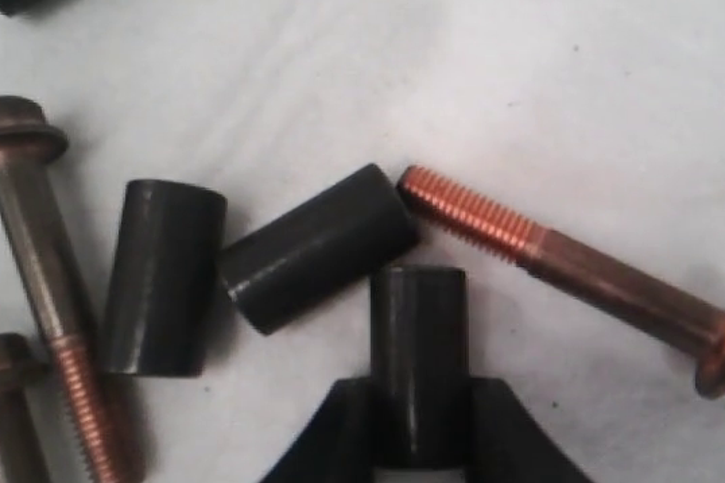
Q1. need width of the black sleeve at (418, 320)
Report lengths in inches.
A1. 0.6 in

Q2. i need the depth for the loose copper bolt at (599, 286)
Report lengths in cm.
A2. 11.0 cm

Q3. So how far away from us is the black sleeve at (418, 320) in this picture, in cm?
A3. 10.8 cm

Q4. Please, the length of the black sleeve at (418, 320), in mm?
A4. 32 mm

